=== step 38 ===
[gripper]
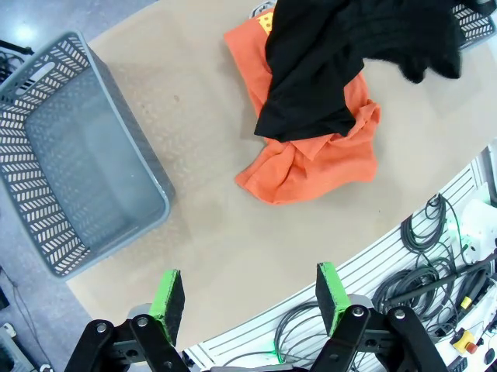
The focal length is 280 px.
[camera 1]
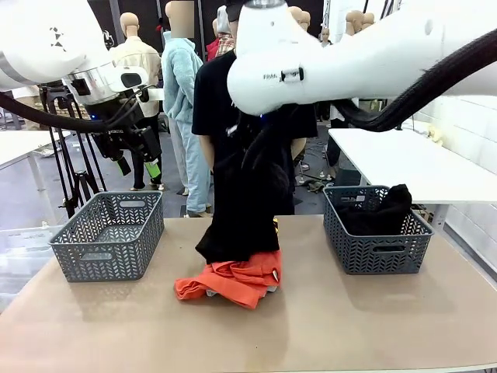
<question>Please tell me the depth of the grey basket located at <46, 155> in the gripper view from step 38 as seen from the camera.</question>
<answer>about 414 millimetres</answer>
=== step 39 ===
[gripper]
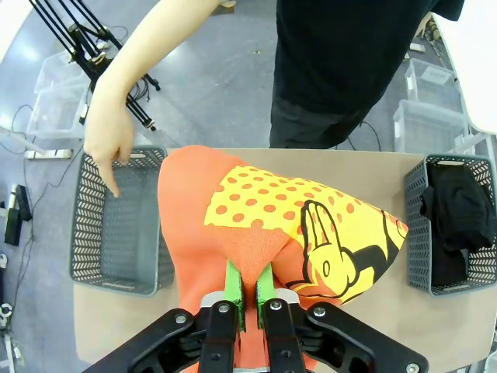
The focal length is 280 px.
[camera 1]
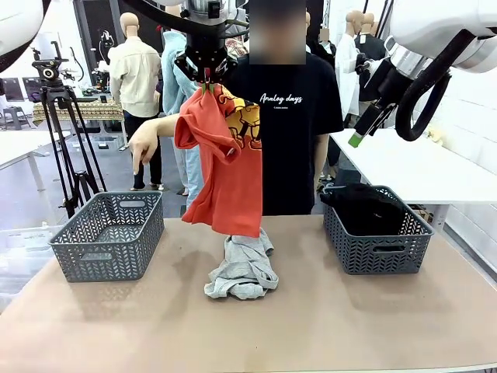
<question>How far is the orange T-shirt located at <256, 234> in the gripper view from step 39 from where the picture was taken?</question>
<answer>about 126 millimetres</answer>
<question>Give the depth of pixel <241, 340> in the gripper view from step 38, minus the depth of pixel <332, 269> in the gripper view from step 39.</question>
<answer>523 millimetres</answer>
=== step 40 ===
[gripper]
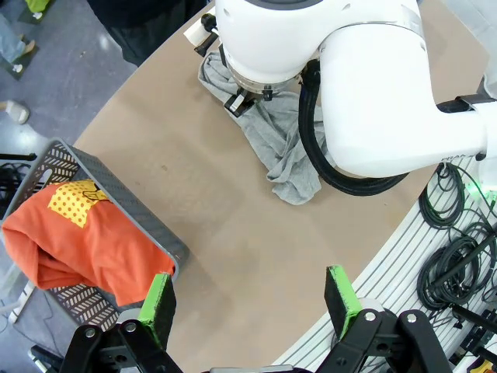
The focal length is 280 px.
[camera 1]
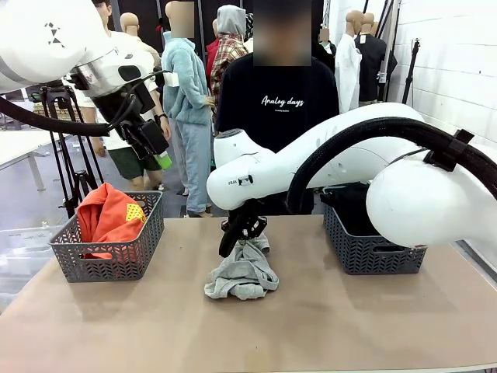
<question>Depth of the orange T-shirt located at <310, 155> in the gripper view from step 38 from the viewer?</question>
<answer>about 402 millimetres</answer>
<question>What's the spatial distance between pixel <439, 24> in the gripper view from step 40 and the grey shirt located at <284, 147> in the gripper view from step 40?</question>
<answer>about 563 millimetres</answer>
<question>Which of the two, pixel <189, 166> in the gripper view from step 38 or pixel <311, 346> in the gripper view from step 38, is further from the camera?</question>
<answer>pixel <311, 346> in the gripper view from step 38</answer>
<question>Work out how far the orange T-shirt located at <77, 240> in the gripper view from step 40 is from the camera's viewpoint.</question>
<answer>about 396 millimetres</answer>
